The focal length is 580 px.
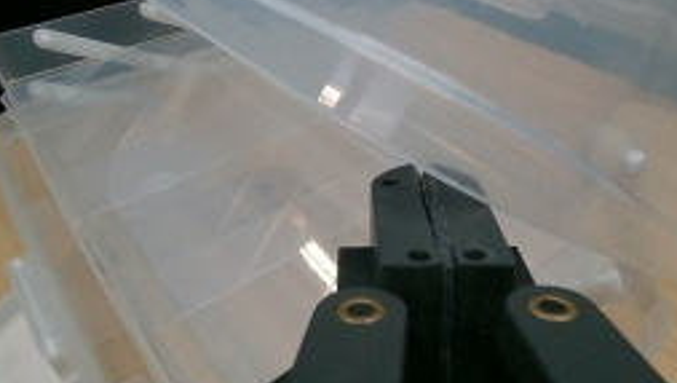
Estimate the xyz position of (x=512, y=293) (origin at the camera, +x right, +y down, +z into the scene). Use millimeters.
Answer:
(24, 14, 79)

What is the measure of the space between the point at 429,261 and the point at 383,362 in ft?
0.07

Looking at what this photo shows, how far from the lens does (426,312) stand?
7.9 centimetres

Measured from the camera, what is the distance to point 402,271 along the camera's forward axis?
0.259ft

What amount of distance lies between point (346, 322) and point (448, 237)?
25 millimetres

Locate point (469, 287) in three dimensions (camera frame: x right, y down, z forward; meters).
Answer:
(0.018, 0.013, 0.078)

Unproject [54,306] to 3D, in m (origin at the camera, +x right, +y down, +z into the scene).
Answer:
(-0.106, 0.043, 0.225)

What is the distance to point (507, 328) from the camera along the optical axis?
6.8cm

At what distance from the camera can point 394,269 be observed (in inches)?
3.10

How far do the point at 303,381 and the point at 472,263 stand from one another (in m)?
0.03

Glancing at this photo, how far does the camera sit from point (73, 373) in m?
0.21

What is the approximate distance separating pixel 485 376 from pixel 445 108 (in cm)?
4.0

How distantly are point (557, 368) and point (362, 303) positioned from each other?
0.02m

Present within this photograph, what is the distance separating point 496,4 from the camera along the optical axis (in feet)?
0.32

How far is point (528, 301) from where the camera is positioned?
0.07 meters

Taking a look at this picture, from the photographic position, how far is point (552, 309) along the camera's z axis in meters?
0.07

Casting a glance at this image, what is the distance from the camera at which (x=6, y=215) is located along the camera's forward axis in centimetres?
43.2
